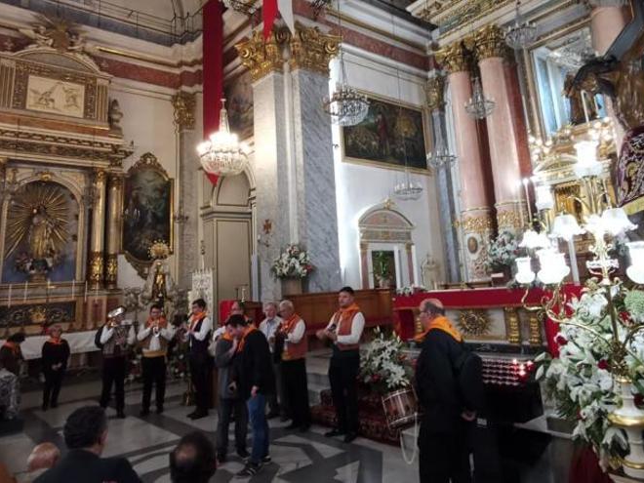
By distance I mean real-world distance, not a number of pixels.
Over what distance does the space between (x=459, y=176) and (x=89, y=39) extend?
37.0 feet

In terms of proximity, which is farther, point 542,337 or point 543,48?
point 543,48

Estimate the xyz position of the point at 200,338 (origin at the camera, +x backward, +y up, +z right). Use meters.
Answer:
(-6.16, -1.38, -1.72)

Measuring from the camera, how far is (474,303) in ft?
19.2

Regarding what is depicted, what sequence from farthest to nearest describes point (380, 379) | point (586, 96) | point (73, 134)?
point (73, 134)
point (586, 96)
point (380, 379)

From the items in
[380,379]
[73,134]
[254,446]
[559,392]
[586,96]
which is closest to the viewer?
[559,392]

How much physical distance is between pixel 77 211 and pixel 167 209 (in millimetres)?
2281

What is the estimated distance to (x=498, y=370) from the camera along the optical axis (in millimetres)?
3485

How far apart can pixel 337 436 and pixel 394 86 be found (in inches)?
410

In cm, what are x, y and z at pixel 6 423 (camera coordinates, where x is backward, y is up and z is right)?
(-613, -251, -432)

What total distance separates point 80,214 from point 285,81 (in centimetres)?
647

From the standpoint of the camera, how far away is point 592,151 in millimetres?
2541

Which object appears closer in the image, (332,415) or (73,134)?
(332,415)

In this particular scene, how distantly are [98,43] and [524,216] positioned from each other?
12690 millimetres

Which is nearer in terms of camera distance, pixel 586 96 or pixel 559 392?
pixel 559 392

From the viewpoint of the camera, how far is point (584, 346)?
213 cm

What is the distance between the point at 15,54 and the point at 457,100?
37.2 ft

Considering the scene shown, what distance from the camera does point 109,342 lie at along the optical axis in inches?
253

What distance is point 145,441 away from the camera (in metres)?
5.24

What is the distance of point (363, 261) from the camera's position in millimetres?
10849

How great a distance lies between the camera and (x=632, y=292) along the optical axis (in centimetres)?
212

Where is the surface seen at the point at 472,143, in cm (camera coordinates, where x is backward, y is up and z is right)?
(-1115, 263, 409)

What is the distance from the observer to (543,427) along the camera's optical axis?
2.91 metres
